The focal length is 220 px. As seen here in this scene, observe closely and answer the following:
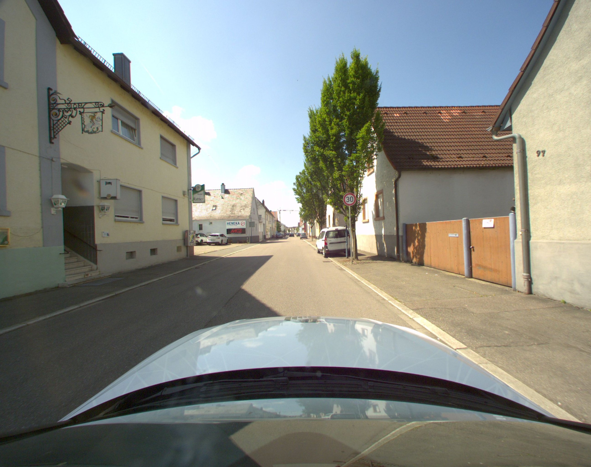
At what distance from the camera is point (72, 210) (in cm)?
832

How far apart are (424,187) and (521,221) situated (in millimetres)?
5919

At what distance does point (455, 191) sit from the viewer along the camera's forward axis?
10253 millimetres

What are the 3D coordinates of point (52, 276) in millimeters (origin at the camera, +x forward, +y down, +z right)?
(6793, 1349, -7604)

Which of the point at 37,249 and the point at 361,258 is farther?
the point at 361,258

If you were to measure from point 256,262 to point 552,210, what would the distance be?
10.4m

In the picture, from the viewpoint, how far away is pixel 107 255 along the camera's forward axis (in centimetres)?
879

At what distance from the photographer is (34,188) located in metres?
6.45

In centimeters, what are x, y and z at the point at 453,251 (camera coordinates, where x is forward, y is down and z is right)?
(705, 62, 490)

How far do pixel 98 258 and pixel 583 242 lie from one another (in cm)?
1335

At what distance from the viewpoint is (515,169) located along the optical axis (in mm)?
4789

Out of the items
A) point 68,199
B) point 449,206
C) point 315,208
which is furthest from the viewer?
point 315,208

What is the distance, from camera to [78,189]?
8382 millimetres

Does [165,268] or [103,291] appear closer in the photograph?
[103,291]

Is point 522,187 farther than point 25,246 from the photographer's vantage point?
No

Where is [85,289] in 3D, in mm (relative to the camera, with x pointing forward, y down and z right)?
(6541, 1686, -6323)

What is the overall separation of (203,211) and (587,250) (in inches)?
1515

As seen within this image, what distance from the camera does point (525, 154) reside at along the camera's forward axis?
15.3 ft

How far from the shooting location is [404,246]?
32.5 ft

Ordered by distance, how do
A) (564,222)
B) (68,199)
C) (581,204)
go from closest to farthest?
(581,204) < (564,222) < (68,199)

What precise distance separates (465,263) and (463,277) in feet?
1.32

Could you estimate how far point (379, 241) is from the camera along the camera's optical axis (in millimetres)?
12453

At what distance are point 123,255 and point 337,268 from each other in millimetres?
9273
